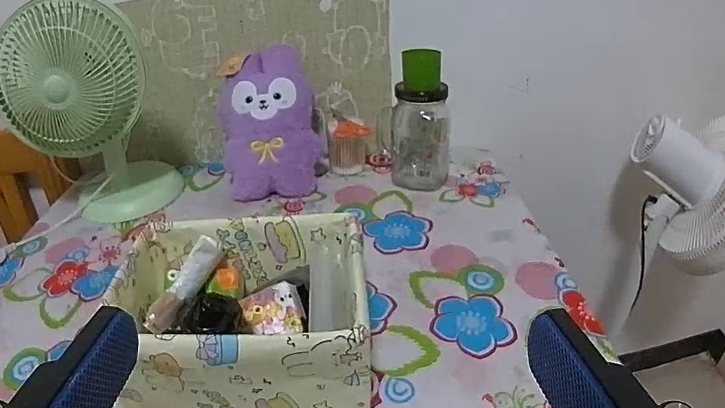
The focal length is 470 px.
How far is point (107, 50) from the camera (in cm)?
49.0
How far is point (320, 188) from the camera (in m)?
0.67
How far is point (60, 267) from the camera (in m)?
0.52
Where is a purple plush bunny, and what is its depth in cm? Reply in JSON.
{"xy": [273, 147], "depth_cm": 62.5}
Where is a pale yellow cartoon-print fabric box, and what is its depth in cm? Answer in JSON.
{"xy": [188, 376], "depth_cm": 28.9}
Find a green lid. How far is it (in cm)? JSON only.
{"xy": [422, 64], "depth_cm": 57.9}
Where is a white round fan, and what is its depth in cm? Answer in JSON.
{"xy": [720, 179], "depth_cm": 55.8}
